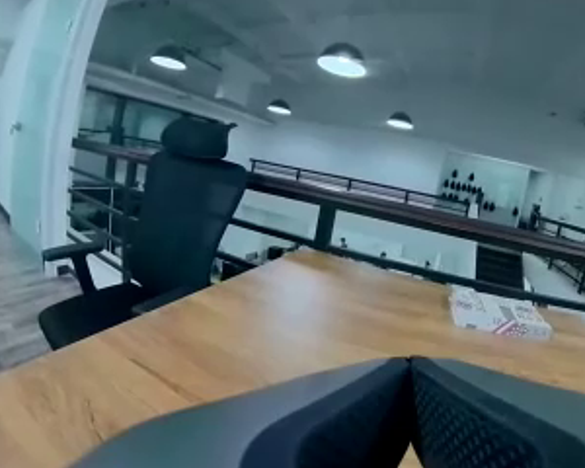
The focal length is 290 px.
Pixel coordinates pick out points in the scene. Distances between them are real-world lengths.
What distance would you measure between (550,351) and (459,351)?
0.874 ft

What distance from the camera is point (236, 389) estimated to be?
427 millimetres

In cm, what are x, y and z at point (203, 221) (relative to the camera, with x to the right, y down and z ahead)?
(-35.2, -4.8, 123.6)

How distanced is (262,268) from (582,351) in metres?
0.922

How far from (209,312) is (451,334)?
524 millimetres

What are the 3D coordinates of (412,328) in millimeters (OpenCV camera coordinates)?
(257, 220, 613)

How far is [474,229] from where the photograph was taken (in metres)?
0.922

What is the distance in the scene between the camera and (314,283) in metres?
0.829

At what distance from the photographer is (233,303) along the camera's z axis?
677mm

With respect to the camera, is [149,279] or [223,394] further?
[149,279]

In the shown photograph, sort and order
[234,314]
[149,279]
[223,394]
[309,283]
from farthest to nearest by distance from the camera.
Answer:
[149,279]
[309,283]
[234,314]
[223,394]

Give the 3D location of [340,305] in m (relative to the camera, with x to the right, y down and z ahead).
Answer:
(0.110, 0.175, 0.718)

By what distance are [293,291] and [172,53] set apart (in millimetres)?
5287

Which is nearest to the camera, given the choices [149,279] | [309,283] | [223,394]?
[223,394]

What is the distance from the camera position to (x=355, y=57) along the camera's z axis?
9.334 feet

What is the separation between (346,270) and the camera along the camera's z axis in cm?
96.6

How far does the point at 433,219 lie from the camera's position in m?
1.002

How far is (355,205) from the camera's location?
1.156 meters

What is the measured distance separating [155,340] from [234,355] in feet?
0.459

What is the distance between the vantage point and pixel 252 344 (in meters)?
0.538

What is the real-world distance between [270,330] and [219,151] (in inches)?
34.01

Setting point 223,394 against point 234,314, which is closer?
point 223,394
